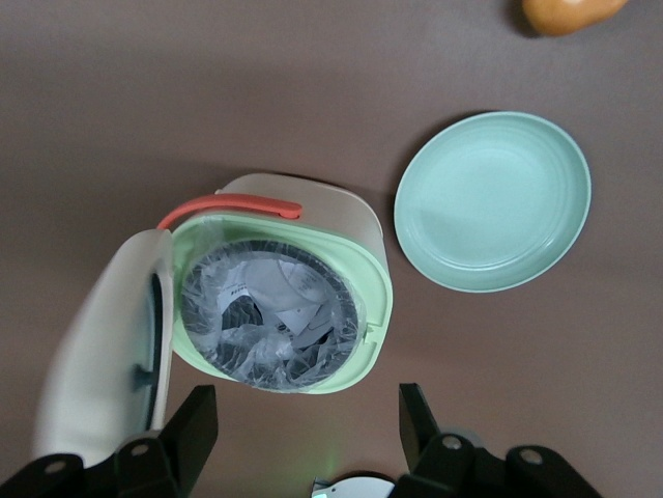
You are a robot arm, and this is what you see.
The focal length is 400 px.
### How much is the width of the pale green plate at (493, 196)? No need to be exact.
20 cm

